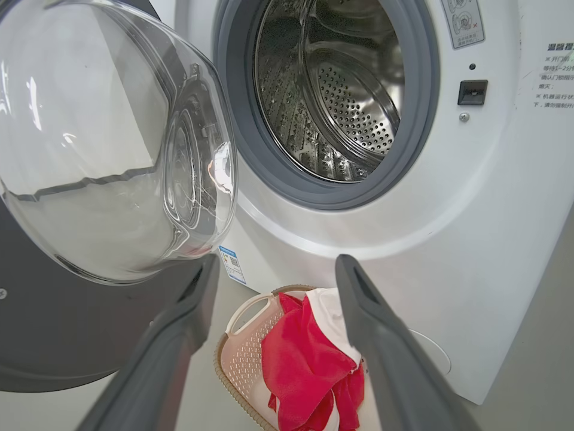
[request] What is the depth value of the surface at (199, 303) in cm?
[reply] 7.9
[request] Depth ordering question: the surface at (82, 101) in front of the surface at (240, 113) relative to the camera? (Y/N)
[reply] Y
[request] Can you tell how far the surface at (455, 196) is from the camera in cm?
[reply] 33.9
